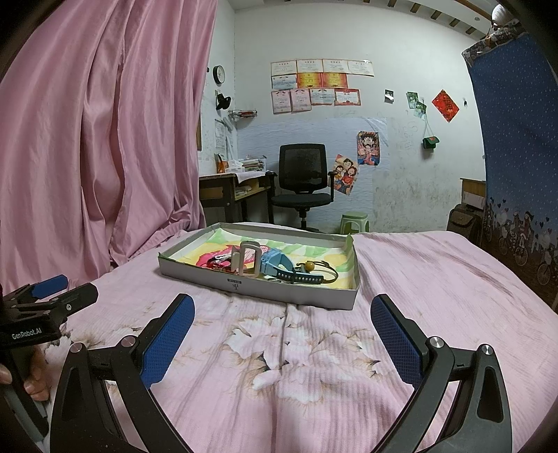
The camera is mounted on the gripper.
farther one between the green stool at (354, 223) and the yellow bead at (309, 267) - the green stool
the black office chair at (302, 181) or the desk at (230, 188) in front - the desk
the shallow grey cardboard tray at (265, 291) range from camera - 30.7 centimetres
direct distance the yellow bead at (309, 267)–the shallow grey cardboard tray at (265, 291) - 10.4 centimetres
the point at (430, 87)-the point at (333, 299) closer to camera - the point at (333, 299)
